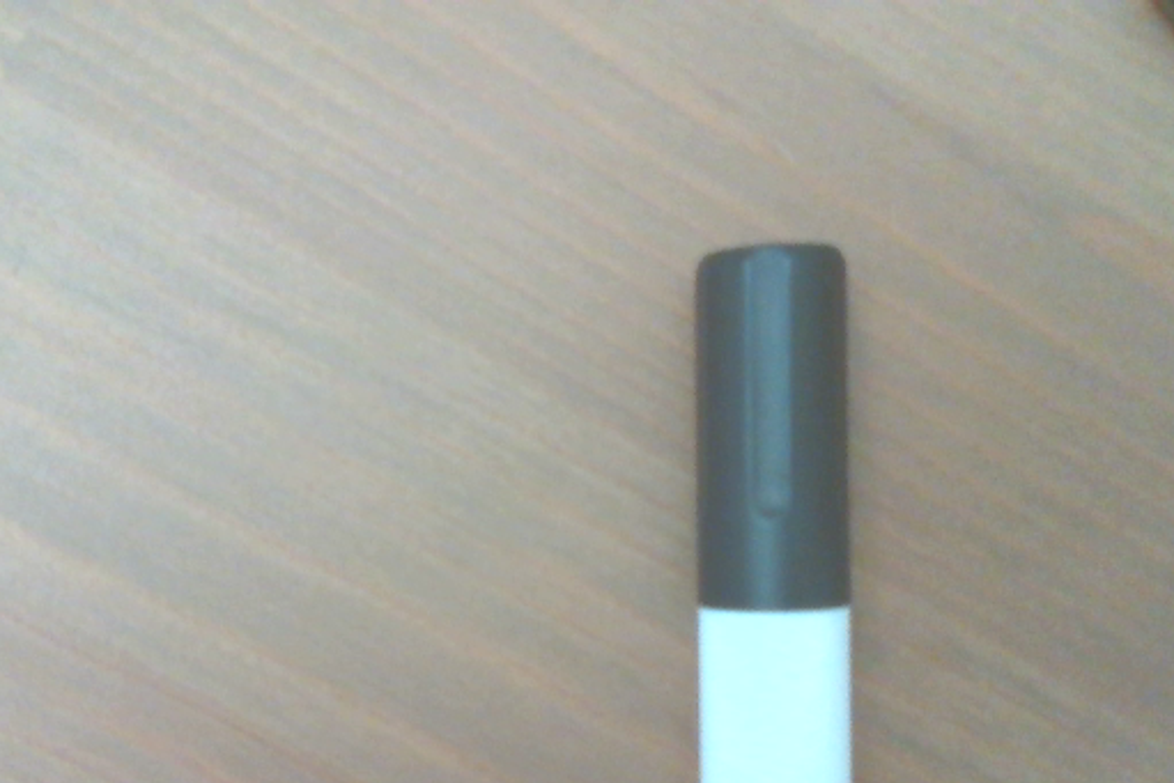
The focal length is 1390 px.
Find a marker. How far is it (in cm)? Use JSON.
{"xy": [768, 299], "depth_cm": 14.2}
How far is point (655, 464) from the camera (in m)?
0.159
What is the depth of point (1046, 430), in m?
0.160
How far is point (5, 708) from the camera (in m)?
0.161
